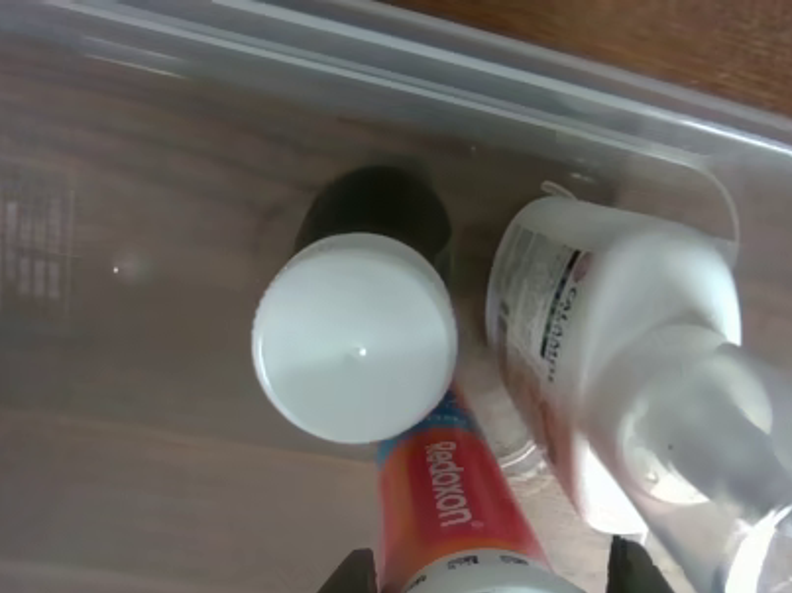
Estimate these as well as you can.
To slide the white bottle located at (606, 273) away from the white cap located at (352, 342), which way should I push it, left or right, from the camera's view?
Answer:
right
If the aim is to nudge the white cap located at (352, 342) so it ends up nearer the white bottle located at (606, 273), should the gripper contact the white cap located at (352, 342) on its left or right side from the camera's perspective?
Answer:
left
